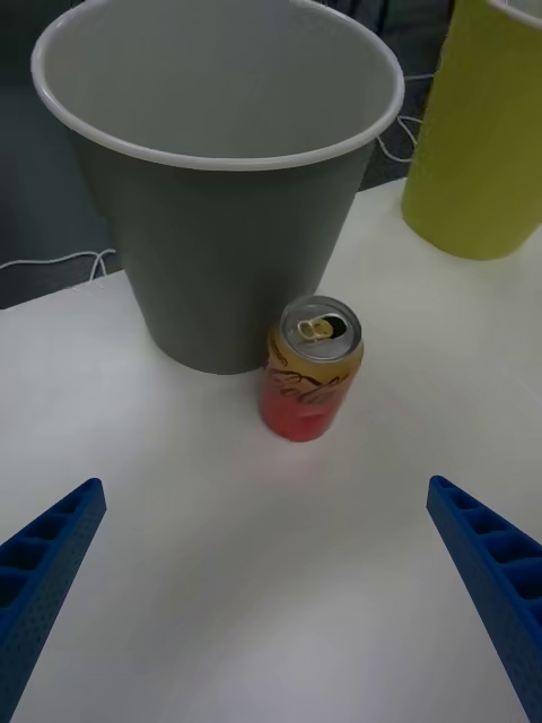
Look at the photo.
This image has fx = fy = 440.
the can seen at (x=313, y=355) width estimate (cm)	6.0
